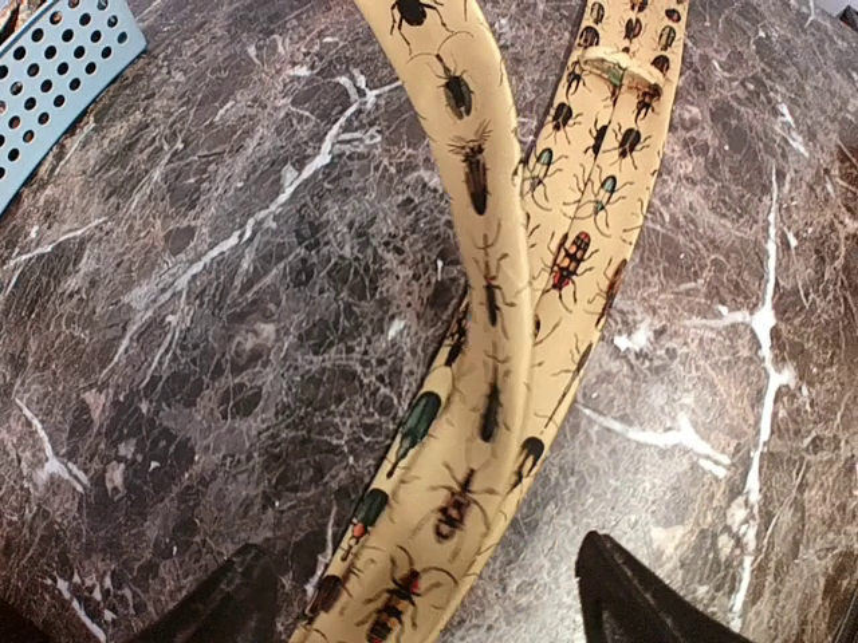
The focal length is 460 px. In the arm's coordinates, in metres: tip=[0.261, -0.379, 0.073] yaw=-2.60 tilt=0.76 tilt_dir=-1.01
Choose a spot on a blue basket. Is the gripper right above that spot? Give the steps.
Blue basket: pixel (75, 46)
Going straight down, the gripper lands at: (432, 537)
Offset right in the image ≈ -0.210 m
Offset up in the image ≈ 0.248 m
Image right, in the arm's axes = (cos(yaw), sin(yaw)) = (cos(-2.60), sin(-2.60)) = (-0.857, -0.516)
Image up, in the arm's axes = (-sin(yaw), cos(yaw)) = (0.516, -0.857)
Move = offset right · image right + offset up · image up = -0.210 · (-0.857, -0.516) + 0.248 · (0.516, -0.857) = (0.308, -0.104) m
New position = tip + move = (0.261, -0.379) + (0.308, -0.104) = (0.569, -0.483) m
Length of the move = √(0.308² + (-0.104)²) = 0.325 m
Lined up (within 0.02 m)? 0.325 ≥ 0.02, so no
